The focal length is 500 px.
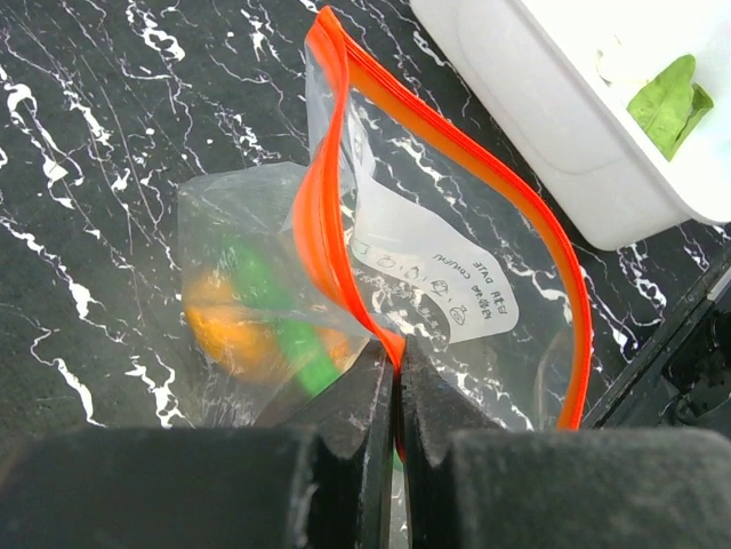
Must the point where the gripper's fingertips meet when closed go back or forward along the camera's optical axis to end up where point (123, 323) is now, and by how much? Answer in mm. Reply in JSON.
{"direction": "forward", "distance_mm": 231}

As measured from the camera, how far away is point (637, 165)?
39.8 cm

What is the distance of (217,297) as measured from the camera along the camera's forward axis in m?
0.378

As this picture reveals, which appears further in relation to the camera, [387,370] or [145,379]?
[145,379]

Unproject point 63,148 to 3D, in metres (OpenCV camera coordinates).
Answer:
(-0.241, -0.101, 0.413)

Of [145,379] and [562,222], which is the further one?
[562,222]

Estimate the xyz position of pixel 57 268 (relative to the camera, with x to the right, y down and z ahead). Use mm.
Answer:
(-227, -5, 382)

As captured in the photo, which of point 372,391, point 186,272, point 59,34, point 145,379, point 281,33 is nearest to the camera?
point 372,391

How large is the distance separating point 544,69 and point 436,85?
0.137 metres

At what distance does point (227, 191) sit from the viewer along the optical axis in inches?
16.67

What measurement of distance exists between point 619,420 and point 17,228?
536mm

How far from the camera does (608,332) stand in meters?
0.484

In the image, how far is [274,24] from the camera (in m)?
0.509

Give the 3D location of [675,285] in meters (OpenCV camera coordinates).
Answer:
(0.349, 0.012, 0.527)

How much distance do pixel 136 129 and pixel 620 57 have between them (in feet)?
1.858

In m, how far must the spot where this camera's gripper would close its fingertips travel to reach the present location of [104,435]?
0.117

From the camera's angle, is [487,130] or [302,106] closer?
[302,106]

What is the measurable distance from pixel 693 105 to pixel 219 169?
1.828 ft

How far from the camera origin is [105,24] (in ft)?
1.514

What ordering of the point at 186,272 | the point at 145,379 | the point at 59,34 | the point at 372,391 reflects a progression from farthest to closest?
the point at 59,34, the point at 186,272, the point at 145,379, the point at 372,391

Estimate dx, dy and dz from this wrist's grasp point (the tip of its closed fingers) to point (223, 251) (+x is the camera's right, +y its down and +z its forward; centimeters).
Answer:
(-11.9, -3.8, 24.3)

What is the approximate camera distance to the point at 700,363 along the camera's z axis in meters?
0.489

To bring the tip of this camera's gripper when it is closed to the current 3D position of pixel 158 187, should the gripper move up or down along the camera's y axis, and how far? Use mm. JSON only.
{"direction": "up", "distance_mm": 92}

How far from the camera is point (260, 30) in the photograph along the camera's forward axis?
50.3 centimetres

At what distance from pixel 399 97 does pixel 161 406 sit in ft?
0.984

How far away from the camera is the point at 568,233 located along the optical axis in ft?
1.684

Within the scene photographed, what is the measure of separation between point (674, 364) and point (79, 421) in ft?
1.752
